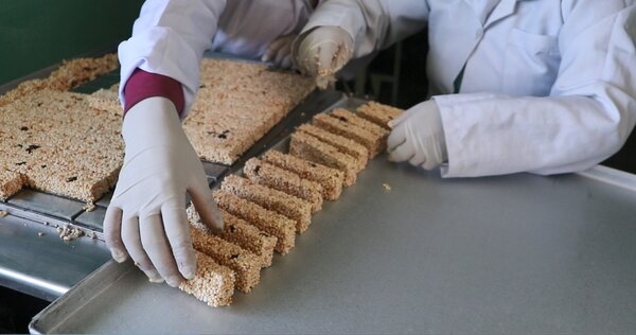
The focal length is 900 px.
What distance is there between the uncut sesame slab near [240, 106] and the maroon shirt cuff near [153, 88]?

The straight-line distance between the uncut sesame slab near [240, 106] and the maroon shirt cuff near [153, 88] is 248 millimeters.

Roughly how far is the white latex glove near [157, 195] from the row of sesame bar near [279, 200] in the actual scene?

The direct distance between the white latex glove near [157, 195] and the row of sesame bar near [279, 200] works out to 194 millimeters.

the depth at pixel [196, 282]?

The z-distance from the camera to pixel [196, 282] is 1026 millimeters.

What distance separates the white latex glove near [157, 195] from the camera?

Along the camera's viewing axis, the white latex glove near [157, 195] is 1014 millimeters out.

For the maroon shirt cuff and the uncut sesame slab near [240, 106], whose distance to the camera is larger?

Of the maroon shirt cuff and the uncut sesame slab near [240, 106], the one farther from the camera is the uncut sesame slab.

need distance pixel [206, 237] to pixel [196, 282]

The distance of pixel [206, 237] from pixel [196, 282] is about 71 millimeters.

